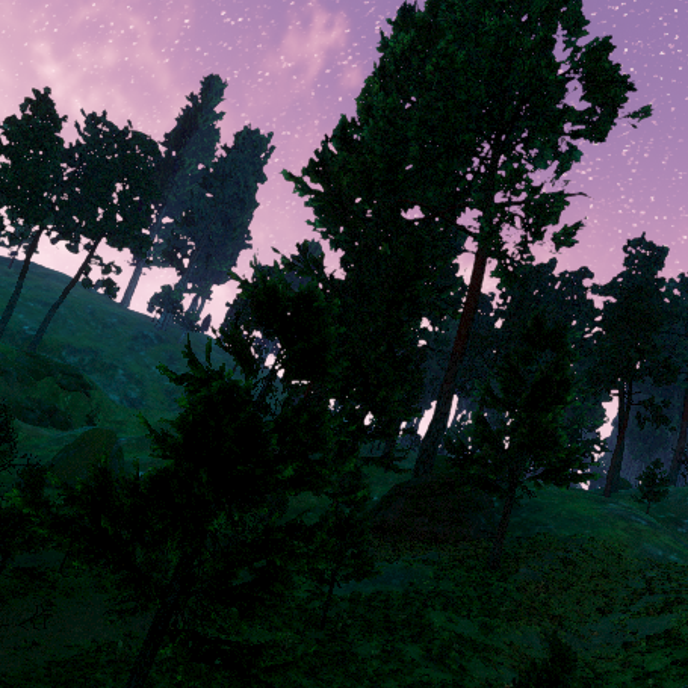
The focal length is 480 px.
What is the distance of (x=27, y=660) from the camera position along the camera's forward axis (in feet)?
54.0

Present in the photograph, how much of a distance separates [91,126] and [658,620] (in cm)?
8575

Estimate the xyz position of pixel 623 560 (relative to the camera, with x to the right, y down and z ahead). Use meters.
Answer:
(18.72, 14.49, 30.30)

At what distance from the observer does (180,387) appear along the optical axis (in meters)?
80.2

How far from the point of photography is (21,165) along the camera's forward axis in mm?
60728

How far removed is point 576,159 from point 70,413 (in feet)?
201

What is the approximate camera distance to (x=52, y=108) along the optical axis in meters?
65.0

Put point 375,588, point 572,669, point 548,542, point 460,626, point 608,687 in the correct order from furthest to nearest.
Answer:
point 548,542 → point 375,588 → point 460,626 → point 608,687 → point 572,669

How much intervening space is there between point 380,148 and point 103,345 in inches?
2346

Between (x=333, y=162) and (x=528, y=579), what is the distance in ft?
149

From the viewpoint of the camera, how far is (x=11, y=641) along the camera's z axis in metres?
17.7

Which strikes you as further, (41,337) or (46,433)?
(41,337)

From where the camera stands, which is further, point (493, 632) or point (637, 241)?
point (637, 241)

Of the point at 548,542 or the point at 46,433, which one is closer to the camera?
the point at 548,542

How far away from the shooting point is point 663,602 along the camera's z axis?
71.0ft

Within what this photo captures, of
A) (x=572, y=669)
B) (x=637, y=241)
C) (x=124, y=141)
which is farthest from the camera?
(x=124, y=141)

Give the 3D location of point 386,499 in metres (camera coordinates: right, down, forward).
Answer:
(3.49, 12.71, 38.10)

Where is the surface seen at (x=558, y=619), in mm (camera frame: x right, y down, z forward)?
(10657, 13661, 22378)

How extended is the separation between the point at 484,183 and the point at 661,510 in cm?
3918

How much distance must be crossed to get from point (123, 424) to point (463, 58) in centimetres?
5707

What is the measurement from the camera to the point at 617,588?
86.5 feet

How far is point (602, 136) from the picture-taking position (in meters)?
40.8

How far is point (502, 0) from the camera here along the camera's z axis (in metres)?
45.1
